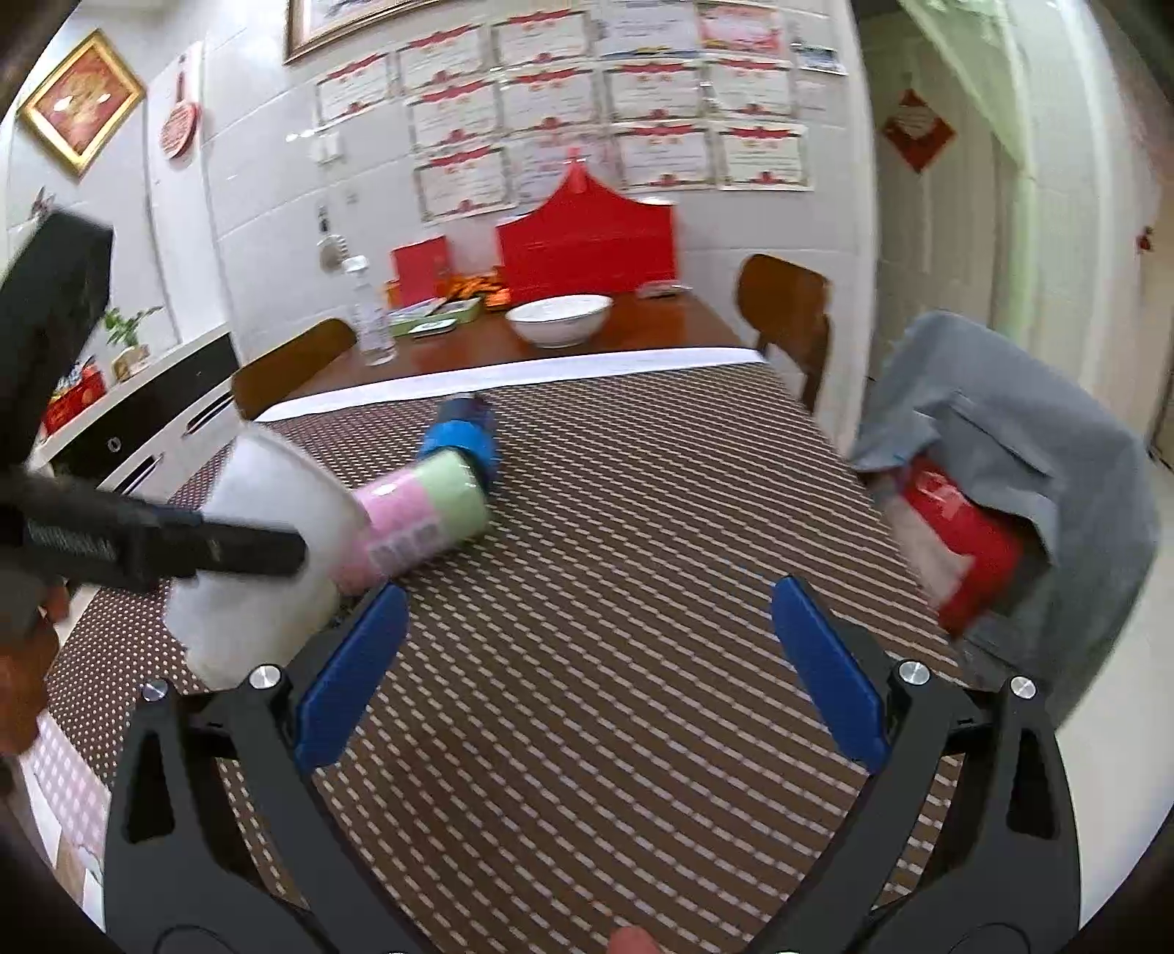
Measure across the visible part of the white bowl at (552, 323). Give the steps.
True span ≈ 14.9 cm
Opposite edges: (514, 328), (608, 315)
Span in the image = √((608 − 514)² + (328 − 315)²) = 95 px
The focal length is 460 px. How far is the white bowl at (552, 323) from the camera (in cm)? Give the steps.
Depth = focal length × true span ÷ span in the image = 460 × 14.9 ÷ 95 = 72.1 cm
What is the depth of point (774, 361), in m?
1.190
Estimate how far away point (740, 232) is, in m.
1.105
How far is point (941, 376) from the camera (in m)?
0.458
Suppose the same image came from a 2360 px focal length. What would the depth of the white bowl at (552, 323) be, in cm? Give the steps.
Depth = focal length × true span ÷ span in the image = 2360 × 14.9 ÷ 95 = 370.1 cm
